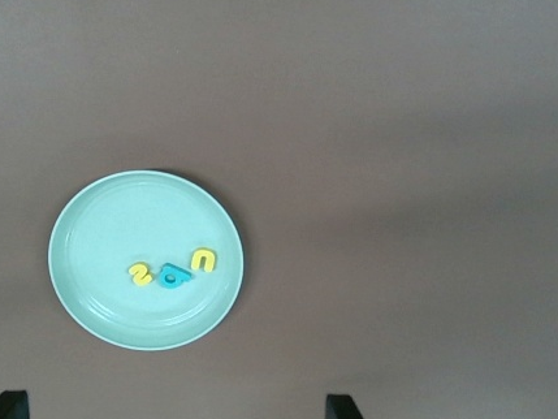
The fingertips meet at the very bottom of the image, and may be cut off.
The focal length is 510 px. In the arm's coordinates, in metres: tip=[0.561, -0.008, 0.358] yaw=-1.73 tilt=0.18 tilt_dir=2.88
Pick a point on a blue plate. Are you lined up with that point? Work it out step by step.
Blue plate: pixel (147, 219)
Spot straight below the gripper: (206, 176)
Gap right in the image ≈ -0.062 m
Gap up in the image ≈ -0.043 m
Image right, in the arm's axes = (cos(yaw), sin(yaw)) = (cos(-1.73), sin(-1.73)) = (-0.159, -0.987)
Image up, in the arm's axes = (-sin(yaw), cos(yaw)) = (0.987, -0.159)
Move = gap right × image right + gap up × image up = -0.062 × (-0.159, -0.987) + (-0.043) × (0.987, -0.159) = (-0.033, 0.068) m
New position = tip + move = (0.561, -0.008) + (-0.033, 0.068) = (0.528, 0.060) m
Distance to move = √((-0.033)² + 0.068²) = 0.076 m
Lined up (within 0.02 m)? 0.076 ≥ 0.02, so no
